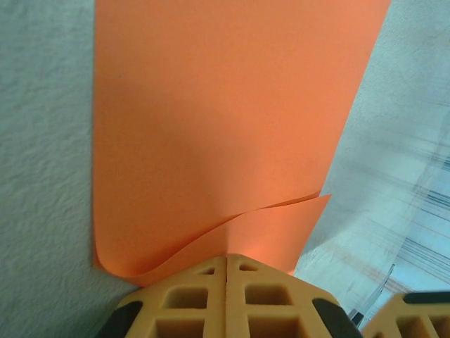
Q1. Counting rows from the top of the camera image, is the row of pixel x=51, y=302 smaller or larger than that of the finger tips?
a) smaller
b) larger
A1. b

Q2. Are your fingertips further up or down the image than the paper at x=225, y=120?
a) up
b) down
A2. b

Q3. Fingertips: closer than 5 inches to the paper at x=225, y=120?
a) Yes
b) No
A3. a

